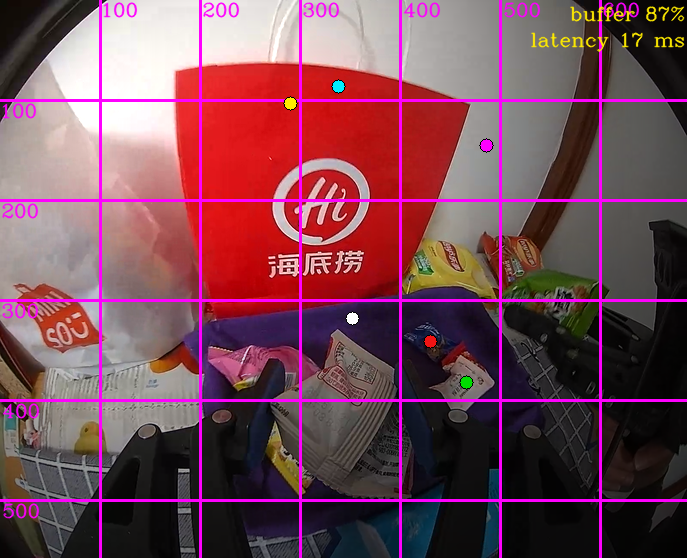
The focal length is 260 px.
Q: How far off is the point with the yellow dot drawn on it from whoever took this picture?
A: approximately 13.9 centimetres
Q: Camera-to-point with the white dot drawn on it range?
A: approximately 30.4 centimetres
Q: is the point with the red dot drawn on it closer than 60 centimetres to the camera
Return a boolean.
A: true
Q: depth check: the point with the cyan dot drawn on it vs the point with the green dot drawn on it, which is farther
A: the point with the green dot drawn on it
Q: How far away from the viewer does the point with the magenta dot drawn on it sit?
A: approximately 33.4 centimetres
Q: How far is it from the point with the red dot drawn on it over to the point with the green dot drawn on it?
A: approximately 6.9 centimetres
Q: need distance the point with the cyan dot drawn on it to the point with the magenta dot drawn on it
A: approximately 33.3 centimetres
